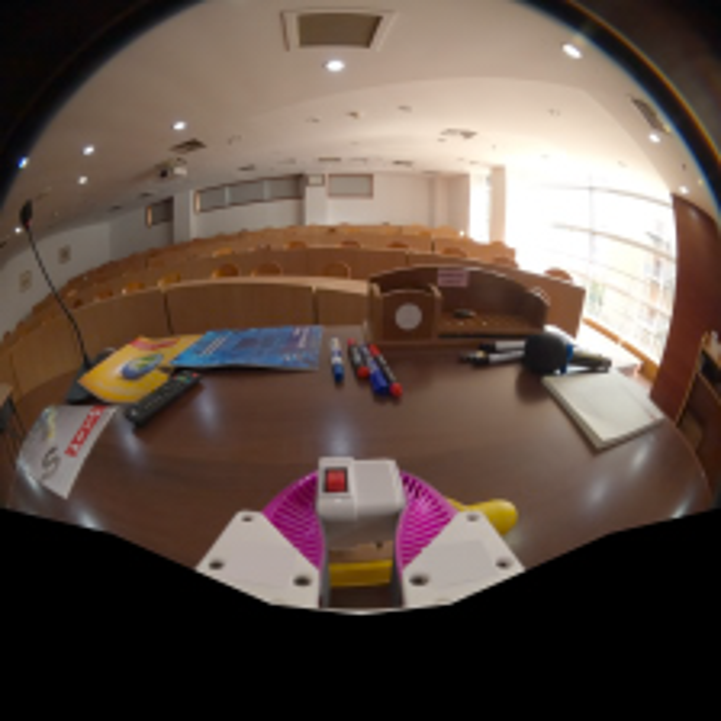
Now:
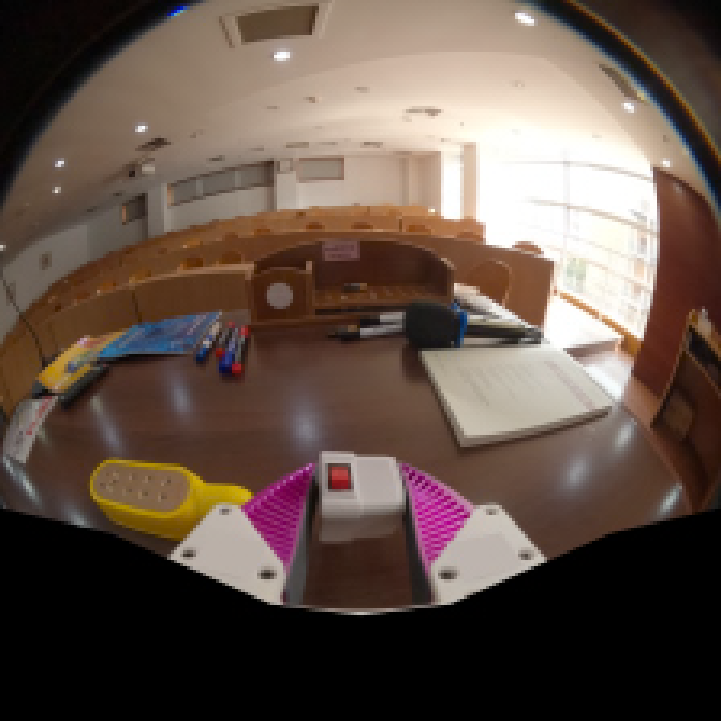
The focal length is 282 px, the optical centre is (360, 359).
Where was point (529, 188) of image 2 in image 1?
[555, 213]
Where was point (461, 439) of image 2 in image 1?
[598, 443]
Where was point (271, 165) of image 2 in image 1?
[300, 179]
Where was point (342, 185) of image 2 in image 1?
[371, 202]
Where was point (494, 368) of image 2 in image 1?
[594, 391]
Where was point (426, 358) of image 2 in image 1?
[552, 384]
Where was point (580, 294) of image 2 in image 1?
[603, 320]
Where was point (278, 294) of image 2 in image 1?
[407, 315]
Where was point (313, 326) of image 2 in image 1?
[438, 349]
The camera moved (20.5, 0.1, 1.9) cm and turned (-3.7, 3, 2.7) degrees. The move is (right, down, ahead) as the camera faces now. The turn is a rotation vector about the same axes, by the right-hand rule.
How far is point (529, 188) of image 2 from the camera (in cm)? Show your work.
Match in image 1: (555, 213)
Lens distortion: too large to triangulate
Depth by eye ~ 368.9 cm
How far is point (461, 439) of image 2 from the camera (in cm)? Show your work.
Match in image 1: (598, 443)
Lens distortion: too large to triangulate
Depth by eye ~ 25.8 cm
